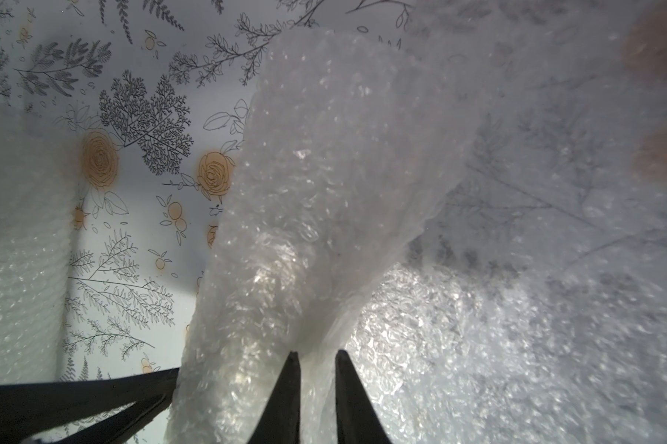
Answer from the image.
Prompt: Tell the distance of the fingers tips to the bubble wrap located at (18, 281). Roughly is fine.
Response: approx 223 mm

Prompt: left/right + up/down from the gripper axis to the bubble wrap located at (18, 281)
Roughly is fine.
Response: 209 mm left and 24 mm down

